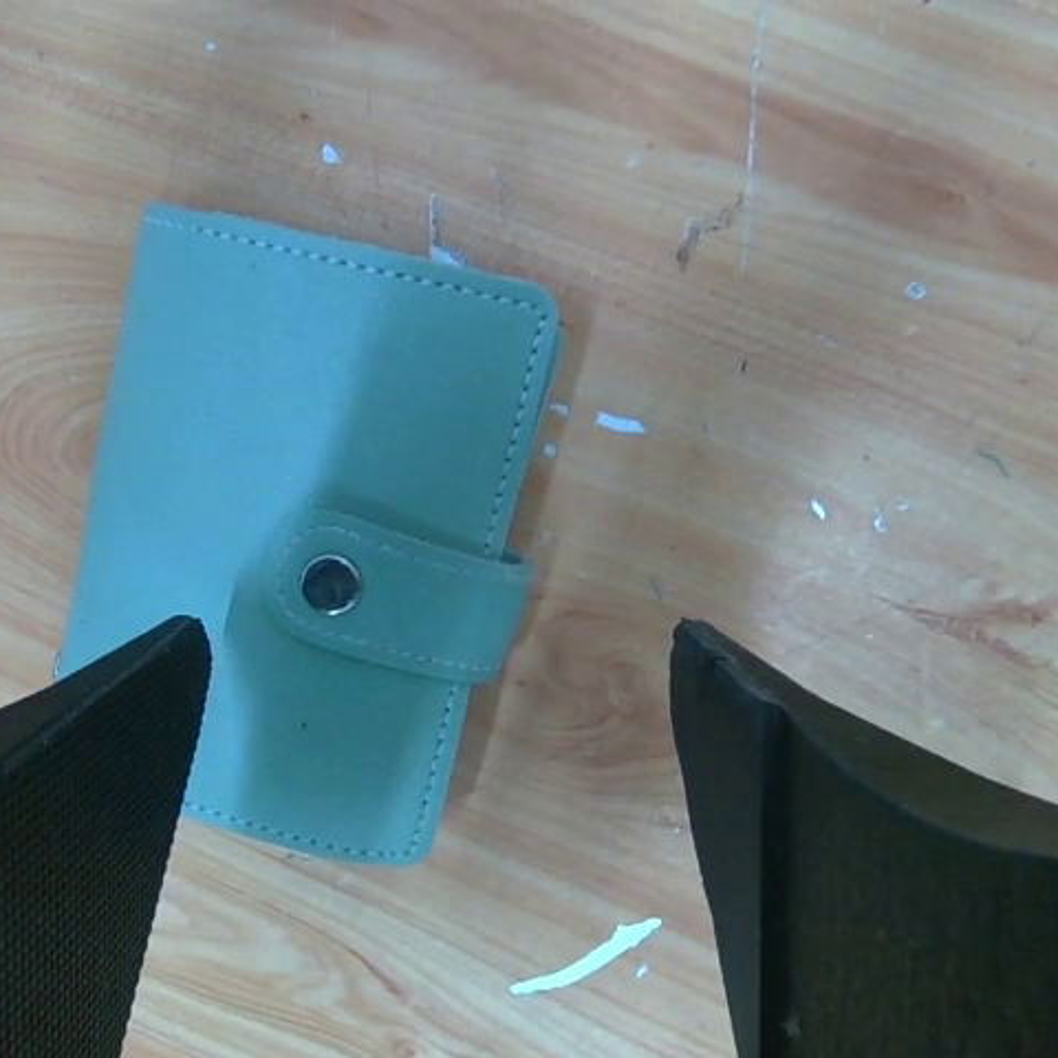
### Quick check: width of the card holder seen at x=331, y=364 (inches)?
3.1

